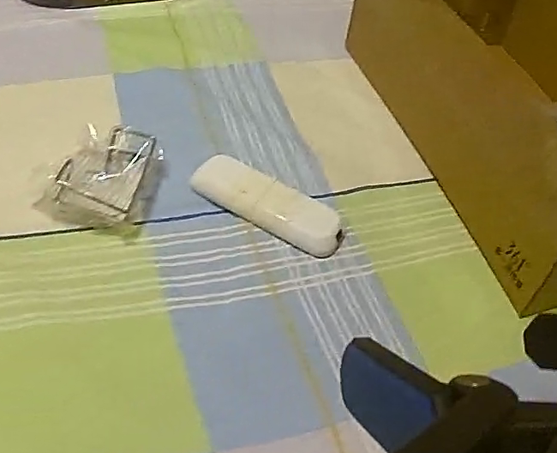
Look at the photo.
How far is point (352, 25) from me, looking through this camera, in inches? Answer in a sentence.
Along the camera's viewing axis, point (352, 25) is 23.7 in out.
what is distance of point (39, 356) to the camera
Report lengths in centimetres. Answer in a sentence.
In this image, the depth of point (39, 356) is roughly 34.2 cm.
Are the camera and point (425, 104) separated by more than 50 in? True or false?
false
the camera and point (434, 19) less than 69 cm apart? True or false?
true
